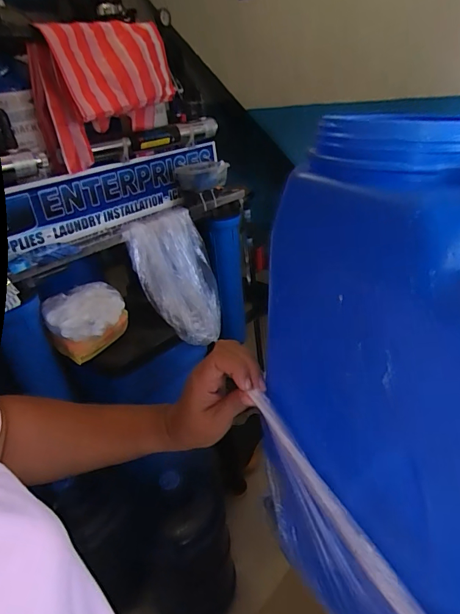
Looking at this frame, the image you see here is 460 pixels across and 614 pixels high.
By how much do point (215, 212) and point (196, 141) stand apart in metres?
0.24

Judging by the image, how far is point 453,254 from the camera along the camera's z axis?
20.7 centimetres

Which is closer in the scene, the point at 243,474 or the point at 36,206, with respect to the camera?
the point at 36,206

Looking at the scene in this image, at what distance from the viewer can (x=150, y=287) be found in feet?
3.56

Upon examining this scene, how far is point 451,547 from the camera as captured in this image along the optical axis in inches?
9.28

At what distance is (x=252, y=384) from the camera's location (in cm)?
35.2

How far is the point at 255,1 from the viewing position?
1933mm

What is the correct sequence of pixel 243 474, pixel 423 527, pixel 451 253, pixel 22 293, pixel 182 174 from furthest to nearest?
pixel 243 474
pixel 182 174
pixel 22 293
pixel 423 527
pixel 451 253

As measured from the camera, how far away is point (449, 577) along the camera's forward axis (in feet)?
0.78

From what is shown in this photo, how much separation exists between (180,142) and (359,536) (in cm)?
120.2

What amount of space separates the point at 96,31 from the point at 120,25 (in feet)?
0.26

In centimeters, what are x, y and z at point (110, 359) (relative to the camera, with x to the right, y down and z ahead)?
(-30.4, 13.5, 103.4)

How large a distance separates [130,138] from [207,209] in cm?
30.8

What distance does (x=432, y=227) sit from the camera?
21.1cm

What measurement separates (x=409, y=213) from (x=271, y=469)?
0.904ft

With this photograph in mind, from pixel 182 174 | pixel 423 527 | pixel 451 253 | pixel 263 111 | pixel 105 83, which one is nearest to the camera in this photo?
pixel 451 253

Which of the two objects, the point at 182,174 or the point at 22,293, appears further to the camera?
the point at 182,174

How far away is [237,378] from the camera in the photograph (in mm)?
350

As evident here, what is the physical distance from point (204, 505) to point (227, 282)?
788 millimetres

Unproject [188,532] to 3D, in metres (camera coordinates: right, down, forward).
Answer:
(-0.102, 0.558, 1.005)

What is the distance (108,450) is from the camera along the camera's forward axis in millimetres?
415

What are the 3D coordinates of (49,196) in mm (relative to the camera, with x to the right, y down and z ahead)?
(-454, -278, 1021)

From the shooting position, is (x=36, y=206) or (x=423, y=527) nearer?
(x=423, y=527)
